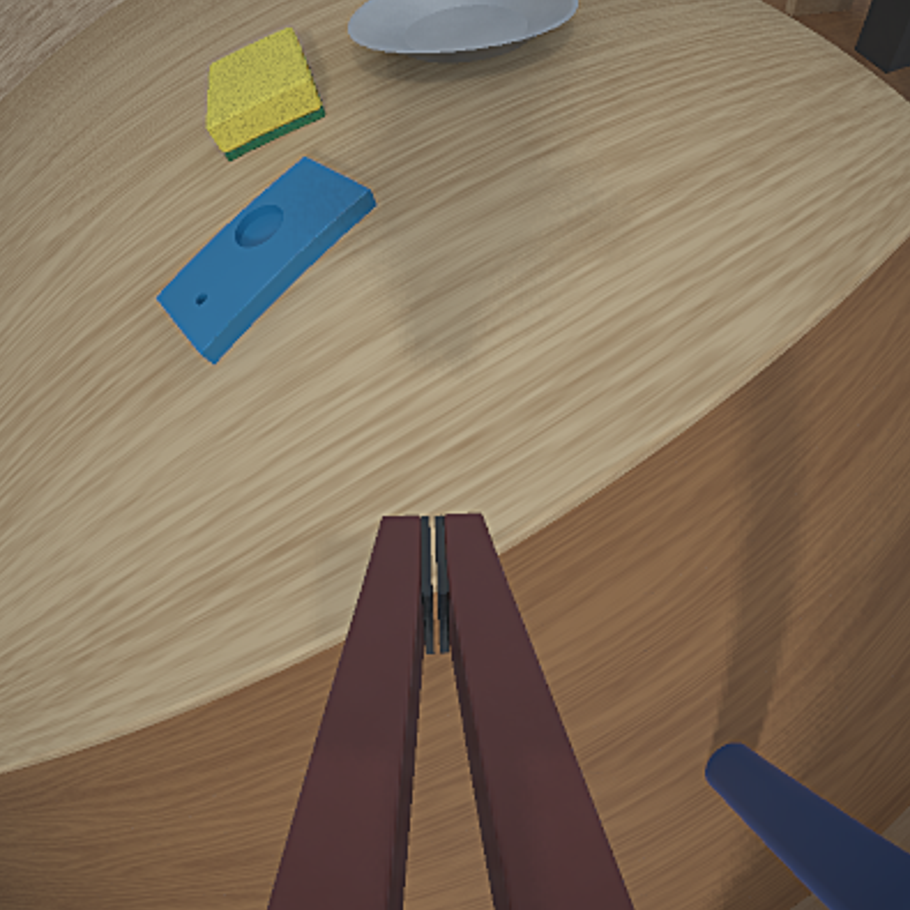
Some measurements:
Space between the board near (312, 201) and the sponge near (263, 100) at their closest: 4.3 cm
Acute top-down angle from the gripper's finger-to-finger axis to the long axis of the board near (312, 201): 45°
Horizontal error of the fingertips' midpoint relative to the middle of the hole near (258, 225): 15.9 cm
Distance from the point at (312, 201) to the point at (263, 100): 8.2 cm
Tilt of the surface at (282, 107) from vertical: 1°
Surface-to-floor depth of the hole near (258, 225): 0.6 cm
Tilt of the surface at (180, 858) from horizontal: 0°
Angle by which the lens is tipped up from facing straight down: 17°
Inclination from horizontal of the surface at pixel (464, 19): 0°
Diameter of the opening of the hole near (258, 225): 2.4 cm
